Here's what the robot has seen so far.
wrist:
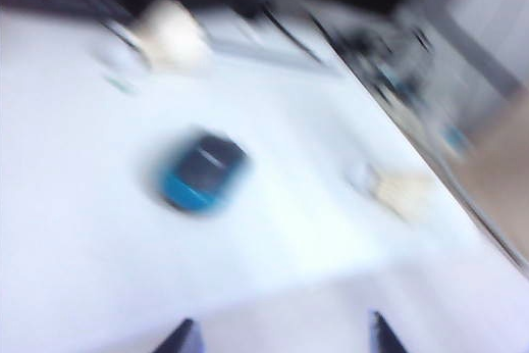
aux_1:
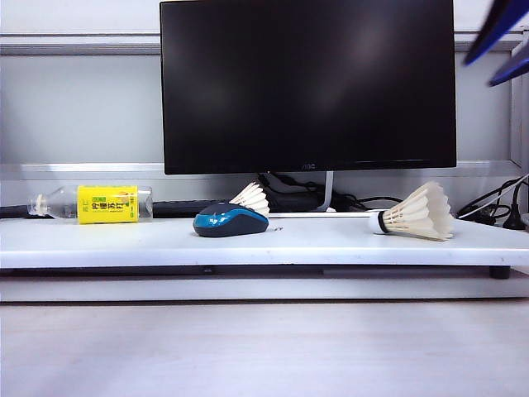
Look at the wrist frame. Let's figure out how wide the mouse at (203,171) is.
0.047m.
